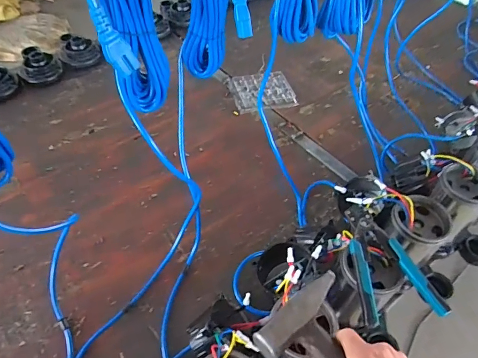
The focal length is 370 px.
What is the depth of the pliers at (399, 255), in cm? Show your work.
Edge pixels: (351, 241), (450, 310)
Real size across the view ≈ 17.4 cm
Size in the image = √((450 − 351)² + (310 − 241)²) = 121 px
Distance from the camera = focal length × real size / size in the image = 370 × 17.4 / 121 = 53.2 cm
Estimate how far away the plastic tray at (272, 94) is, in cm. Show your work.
Edge pixels: (232, 95), (292, 88)
Real size across the view ≈ 17.8 cm
Size in the image = √((292 − 232)² + (95 − 88)²) = 60 px
Distance from the camera = focal length × real size / size in the image = 370 × 17.8 / 60 = 109.8 cm
